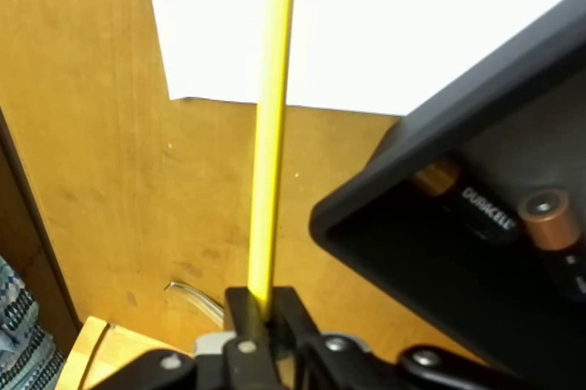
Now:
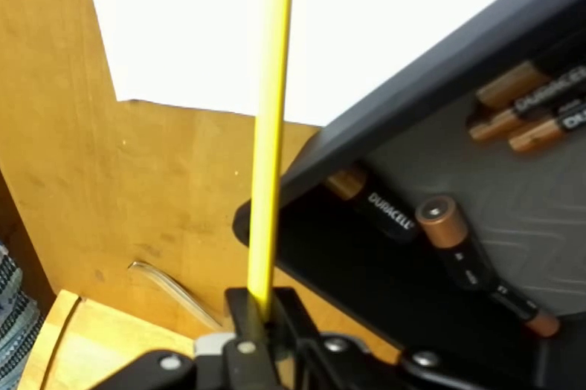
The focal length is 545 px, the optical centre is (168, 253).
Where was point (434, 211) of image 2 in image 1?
[543, 206]
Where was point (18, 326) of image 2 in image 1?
[34, 361]
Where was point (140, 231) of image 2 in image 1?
[180, 247]
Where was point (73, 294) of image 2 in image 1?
[101, 321]
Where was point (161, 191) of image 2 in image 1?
[208, 200]
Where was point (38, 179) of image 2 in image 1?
[71, 193]
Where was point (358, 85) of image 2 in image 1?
[454, 60]
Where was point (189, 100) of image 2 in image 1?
[248, 92]
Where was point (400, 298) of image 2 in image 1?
[498, 311]
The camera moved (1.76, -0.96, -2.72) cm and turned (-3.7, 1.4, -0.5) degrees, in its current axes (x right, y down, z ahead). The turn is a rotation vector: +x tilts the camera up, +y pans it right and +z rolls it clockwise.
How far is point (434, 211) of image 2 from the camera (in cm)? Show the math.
In image 1: (543, 206)
Lens distortion: small
Corrected for the turn = (543, 206) rotated by (3.7, -1.4, 0.5) degrees = (527, 175)
Disparity in x = 527 - 434 = 93 px
Pixels from centre = 527 - 168 = 359 px
Depth = (focal length · move right - pixels from centre · move ahead) / disparity = (545 · 1.76 - 359 · (-2.72)) / 93 = (959.2 - (-976.48)) / 93 = 1935.68 / 93 = 20.8 cm
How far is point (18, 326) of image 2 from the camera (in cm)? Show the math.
In image 1: (34, 361)
Lens distortion: small
Corrected for the turn = (34, 361) rotated by (3.7, -1.4, 0.5) degrees = (21, 324)
Disparity in x = 21 - 18 = 3 px, too small to triangulate
Estimated depth ≈ 214.3 cm
